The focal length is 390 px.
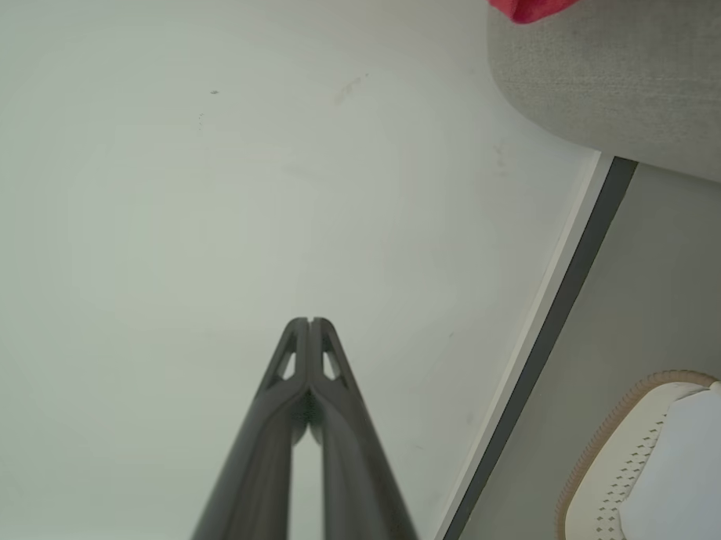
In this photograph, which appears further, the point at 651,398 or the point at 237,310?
the point at 237,310

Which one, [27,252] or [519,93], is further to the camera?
[27,252]

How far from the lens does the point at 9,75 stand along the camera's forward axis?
0.419 meters

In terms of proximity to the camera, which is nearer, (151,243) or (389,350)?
(151,243)

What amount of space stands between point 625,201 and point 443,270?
11.58 inches

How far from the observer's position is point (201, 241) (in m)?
0.540

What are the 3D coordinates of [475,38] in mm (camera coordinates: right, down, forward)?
(138, -283, 504)

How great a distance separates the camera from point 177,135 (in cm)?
48.3

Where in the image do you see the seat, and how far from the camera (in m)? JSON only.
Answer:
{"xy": [645, 95], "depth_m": 0.227}

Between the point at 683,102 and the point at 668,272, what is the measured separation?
436 mm

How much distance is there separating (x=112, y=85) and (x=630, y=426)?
70.3 cm

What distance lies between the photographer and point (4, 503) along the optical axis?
2.176ft

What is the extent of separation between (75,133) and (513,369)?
2.576 ft

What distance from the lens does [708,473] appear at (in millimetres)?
378

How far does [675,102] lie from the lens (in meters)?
0.213

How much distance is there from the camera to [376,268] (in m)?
0.601

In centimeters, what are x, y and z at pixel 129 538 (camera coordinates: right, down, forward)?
(-54.0, 63.3, 76.1)

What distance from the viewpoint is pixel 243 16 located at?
0.450 metres
